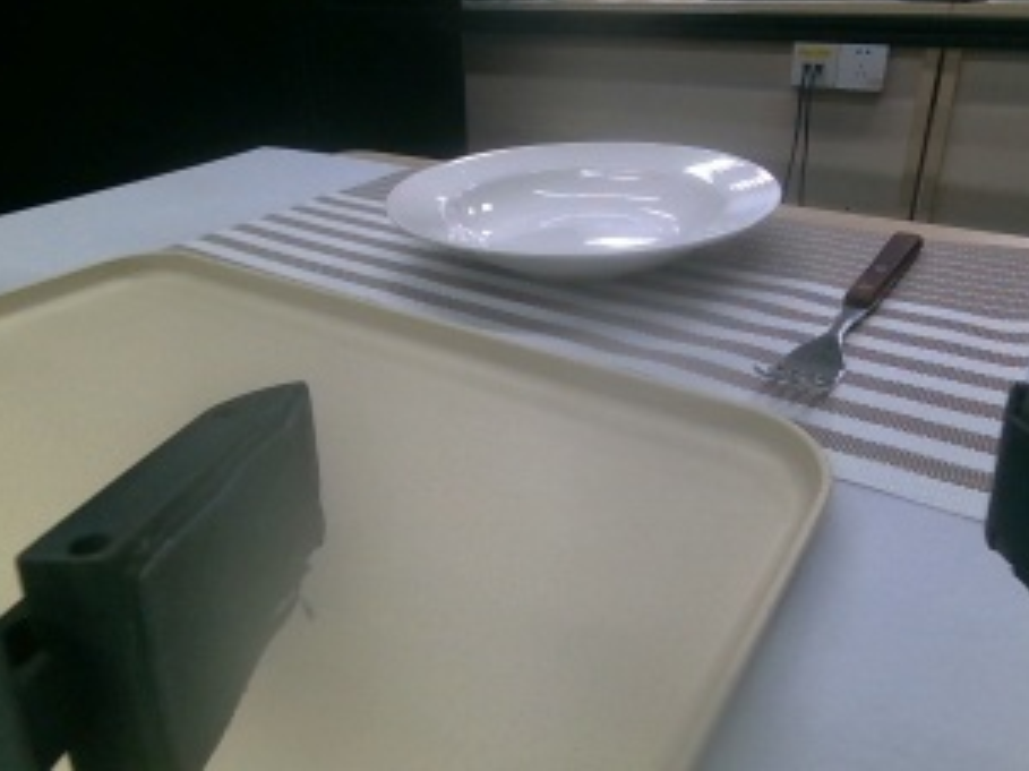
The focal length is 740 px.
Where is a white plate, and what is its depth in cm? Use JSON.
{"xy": [575, 208], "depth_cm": 46.3}
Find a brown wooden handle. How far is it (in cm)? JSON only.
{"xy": [901, 253], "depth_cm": 37.5}
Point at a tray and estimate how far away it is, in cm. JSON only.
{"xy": [575, 507], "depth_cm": 21.6}
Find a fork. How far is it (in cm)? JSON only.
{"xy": [809, 371], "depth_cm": 28.8}
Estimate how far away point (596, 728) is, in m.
0.152
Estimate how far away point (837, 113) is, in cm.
143.8
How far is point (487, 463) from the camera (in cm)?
23.7
